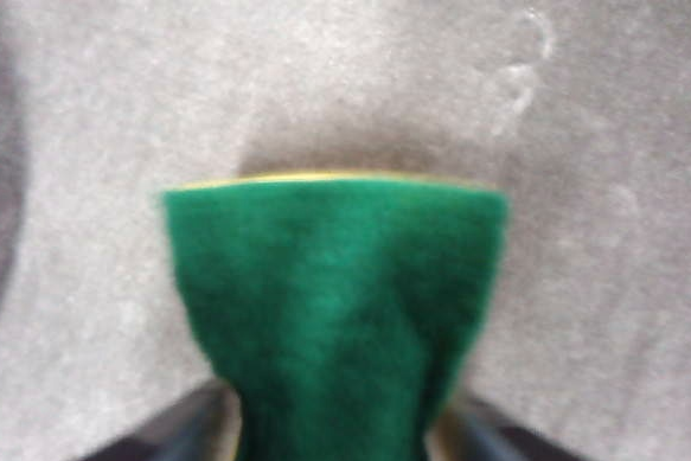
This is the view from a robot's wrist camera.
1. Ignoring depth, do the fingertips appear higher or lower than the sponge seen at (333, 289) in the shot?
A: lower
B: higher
A
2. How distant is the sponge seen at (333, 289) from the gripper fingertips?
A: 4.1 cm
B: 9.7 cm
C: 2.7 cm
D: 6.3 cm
A
